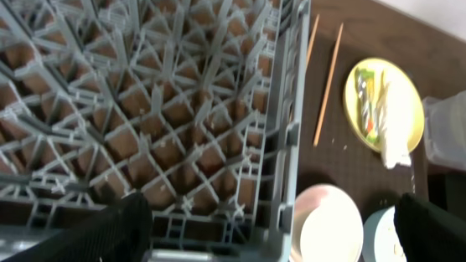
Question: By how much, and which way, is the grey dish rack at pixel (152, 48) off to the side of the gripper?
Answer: About 6.2in to the left, I think.

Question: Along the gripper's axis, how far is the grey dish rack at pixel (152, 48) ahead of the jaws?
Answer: 11.6in forward.

